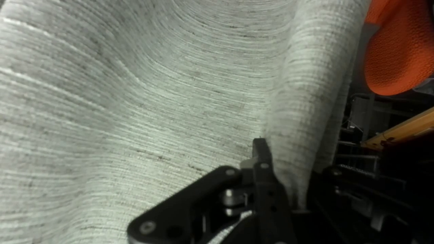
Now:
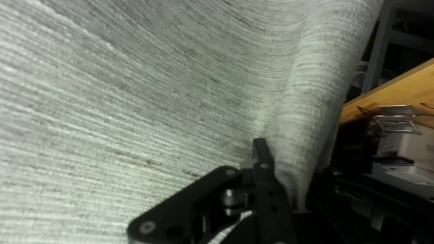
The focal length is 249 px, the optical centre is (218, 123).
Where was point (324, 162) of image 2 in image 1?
on the gripper
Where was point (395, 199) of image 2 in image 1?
on the gripper
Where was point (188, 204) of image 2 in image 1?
on the gripper
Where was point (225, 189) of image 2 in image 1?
on the gripper
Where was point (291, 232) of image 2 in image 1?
on the gripper
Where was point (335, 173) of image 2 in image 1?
on the gripper
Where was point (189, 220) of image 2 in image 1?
on the gripper
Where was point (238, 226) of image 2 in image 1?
on the gripper
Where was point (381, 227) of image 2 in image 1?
on the gripper
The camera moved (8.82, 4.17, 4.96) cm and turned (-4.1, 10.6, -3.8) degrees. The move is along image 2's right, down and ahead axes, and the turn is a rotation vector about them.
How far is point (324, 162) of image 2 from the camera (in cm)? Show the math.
Match in image 1: it moves with the camera, so can't triangulate
Estimated depth ≈ 13.6 cm
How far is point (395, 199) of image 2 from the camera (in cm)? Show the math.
Match in image 1: it moves with the camera, so can't triangulate
Estimated depth ≈ 9.9 cm
